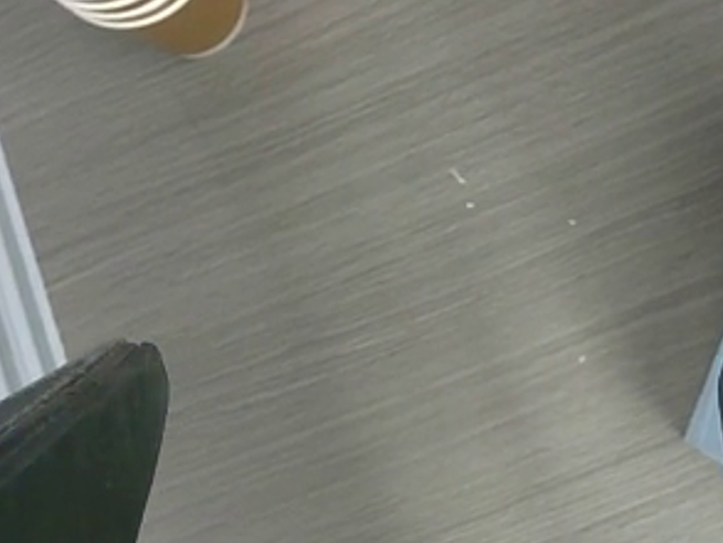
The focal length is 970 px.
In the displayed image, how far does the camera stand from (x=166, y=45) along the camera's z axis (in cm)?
53.8

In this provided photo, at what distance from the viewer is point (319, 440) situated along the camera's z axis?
0.530 m

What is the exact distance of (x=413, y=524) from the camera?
1.690 ft

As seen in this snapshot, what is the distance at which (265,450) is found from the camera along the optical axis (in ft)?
1.760

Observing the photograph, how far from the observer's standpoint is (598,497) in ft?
1.627

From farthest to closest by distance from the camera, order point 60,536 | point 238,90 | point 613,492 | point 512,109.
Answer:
point 238,90, point 512,109, point 613,492, point 60,536

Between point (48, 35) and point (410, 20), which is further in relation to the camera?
point (48, 35)

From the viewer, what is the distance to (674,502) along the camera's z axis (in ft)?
1.599

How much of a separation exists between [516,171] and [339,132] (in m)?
0.102

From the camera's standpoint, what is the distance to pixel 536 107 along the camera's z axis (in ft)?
1.718

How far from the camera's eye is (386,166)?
0.538 m

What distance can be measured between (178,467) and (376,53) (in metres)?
0.254

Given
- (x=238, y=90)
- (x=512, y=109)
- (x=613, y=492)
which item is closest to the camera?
(x=613, y=492)

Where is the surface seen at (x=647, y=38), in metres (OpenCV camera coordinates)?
(0.157, -0.128, 0.514)

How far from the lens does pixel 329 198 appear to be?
0.543 meters

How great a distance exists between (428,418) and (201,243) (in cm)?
16.1

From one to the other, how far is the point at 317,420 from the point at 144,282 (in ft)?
0.414

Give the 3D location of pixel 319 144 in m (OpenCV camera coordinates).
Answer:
(-0.023, -0.071, 0.548)

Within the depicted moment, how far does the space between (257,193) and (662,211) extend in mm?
223

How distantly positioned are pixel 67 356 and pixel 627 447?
1.031 feet

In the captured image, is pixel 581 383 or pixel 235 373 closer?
pixel 581 383

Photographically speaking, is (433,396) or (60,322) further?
(60,322)

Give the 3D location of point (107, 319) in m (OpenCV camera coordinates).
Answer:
(-0.142, 0.027, 0.563)
